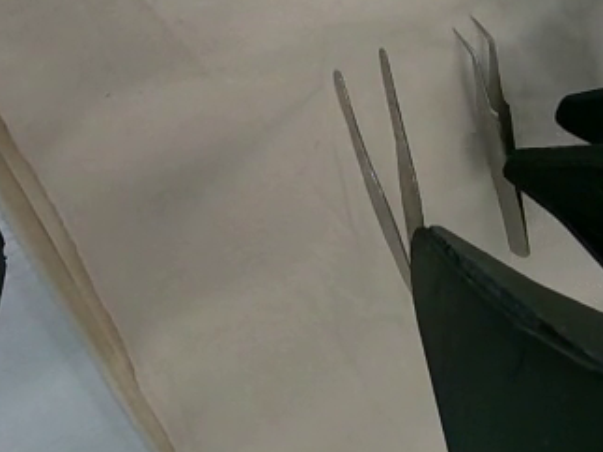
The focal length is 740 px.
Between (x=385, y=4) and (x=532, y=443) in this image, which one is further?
(x=385, y=4)

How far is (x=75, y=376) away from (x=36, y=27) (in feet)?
0.39

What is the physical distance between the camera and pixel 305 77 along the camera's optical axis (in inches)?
10.16

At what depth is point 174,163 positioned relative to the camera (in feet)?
0.79

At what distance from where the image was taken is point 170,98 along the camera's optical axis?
0.23 meters

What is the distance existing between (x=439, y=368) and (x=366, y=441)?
0.692 ft

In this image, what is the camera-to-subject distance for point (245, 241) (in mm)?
267

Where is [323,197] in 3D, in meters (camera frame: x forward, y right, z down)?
(0.279, 0.008, -0.011)

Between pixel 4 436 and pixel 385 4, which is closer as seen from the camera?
pixel 4 436

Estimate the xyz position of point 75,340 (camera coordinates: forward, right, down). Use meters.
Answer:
(0.246, -0.076, 0.039)

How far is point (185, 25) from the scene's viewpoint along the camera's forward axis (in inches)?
8.98

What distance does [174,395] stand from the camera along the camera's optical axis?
10.70 inches

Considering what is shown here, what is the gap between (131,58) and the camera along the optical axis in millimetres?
222

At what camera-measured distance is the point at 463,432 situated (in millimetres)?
124

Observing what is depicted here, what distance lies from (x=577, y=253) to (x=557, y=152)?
0.387 ft

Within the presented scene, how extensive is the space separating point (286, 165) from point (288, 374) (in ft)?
0.28

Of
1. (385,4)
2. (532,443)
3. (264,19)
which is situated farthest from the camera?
(385,4)

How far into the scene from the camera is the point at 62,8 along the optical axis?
0.21m

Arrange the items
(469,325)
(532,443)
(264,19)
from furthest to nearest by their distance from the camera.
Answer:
1. (264,19)
2. (469,325)
3. (532,443)

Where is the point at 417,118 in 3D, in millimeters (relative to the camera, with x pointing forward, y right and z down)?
(291, 45, -42)

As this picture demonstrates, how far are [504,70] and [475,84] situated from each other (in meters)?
0.02

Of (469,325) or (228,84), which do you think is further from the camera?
(228,84)

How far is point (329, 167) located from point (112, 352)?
102 millimetres
